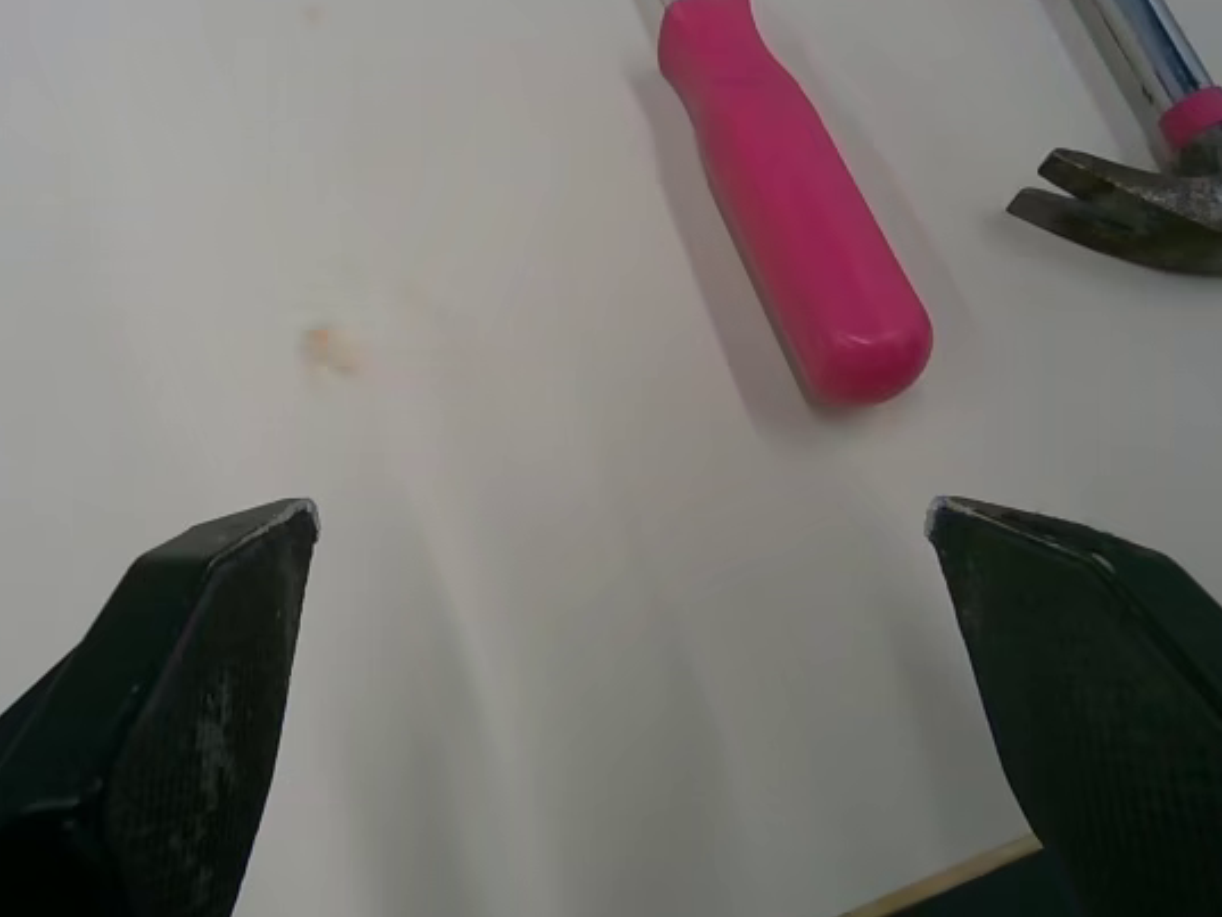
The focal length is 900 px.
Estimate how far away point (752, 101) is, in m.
0.167
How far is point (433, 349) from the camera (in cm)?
16.8
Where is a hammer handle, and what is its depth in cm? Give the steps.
Position in the image: (847, 312)
Endpoints: (729, 225), (845, 168)
Apparent size = √((845 − 729)² + (225 − 168)²) = 129 px
Physical size ≈ 2.2 cm
Distance from the camera = focal length × physical size / apparent size = 900 × 2.2 / 129 = 15.3 cm
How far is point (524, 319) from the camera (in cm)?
16.9
